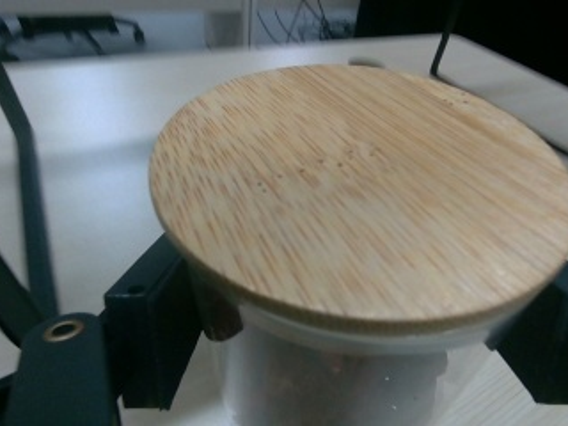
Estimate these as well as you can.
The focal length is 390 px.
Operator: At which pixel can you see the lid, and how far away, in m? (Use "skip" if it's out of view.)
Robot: (364, 187), 0.069 m
